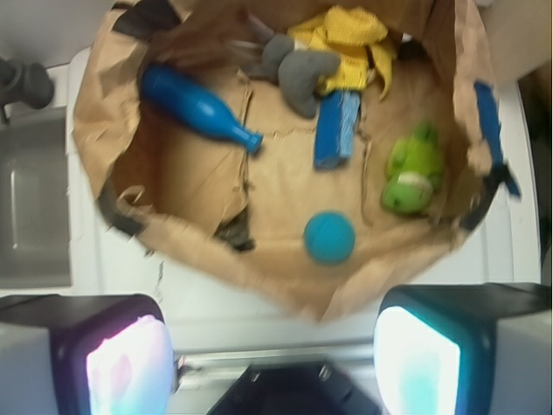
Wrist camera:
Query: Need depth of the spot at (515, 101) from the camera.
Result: About 25.1 cm from the camera.
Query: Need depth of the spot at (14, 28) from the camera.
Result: About 22.4 cm from the camera.
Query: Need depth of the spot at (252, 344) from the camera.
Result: About 24.9 cm from the camera.
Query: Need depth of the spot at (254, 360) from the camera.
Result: About 24.9 cm from the camera.
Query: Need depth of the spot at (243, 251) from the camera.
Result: About 24.5 cm from the camera.
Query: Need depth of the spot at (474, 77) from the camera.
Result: About 14.8 cm from the camera.
